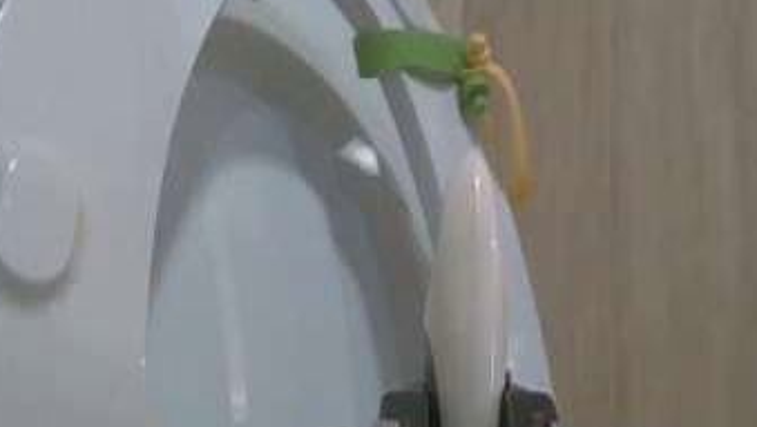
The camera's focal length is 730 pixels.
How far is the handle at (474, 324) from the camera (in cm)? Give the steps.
Physical span ~ 2.1 cm
Edge pixels: (427, 324), (508, 324)
Span in pixels = 508 - 427 = 81 px
Distance from the camera = focal length * physical span / span in pixels = 730 * 2.1 / 81 = 18.9 cm
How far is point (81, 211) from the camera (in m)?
0.291
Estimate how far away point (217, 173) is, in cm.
45.3
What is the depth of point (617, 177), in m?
0.873
